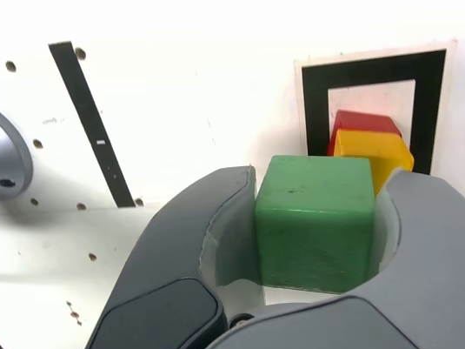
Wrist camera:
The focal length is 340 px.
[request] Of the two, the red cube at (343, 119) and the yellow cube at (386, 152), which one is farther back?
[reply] It's the red cube.
